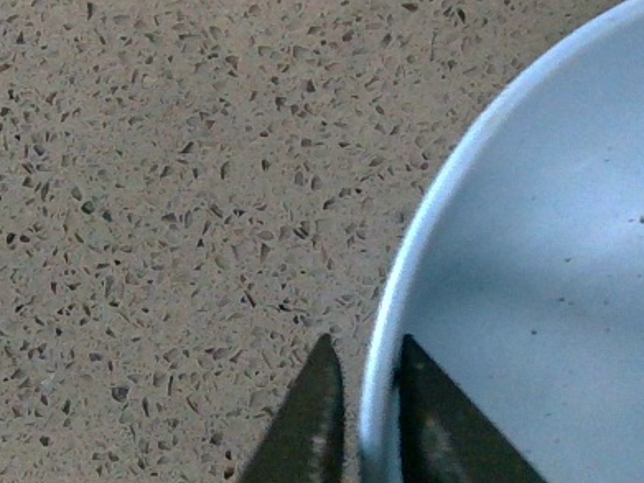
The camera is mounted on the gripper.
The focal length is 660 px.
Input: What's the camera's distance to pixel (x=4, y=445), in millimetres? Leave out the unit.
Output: 127
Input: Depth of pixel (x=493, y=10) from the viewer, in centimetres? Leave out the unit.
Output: 14.9
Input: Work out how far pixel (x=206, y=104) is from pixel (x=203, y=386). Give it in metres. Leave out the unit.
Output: 0.059
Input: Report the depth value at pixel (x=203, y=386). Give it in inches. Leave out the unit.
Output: 5.2
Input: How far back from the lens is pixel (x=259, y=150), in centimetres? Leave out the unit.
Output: 14.0
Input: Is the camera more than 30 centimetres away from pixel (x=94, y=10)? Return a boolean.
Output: False
